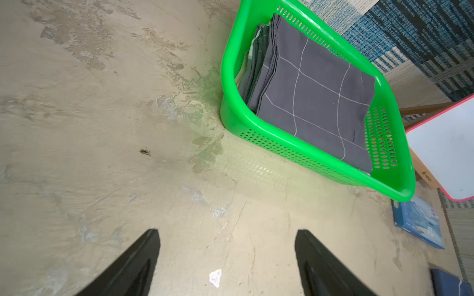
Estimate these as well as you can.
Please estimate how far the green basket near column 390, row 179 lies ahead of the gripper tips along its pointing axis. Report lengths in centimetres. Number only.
17.7
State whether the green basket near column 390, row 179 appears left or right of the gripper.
right
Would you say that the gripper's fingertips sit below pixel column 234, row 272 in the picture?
no
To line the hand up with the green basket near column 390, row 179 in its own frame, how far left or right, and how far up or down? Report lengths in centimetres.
29.0 right; 10.0 down
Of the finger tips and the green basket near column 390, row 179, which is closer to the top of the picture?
the green basket near column 390, row 179
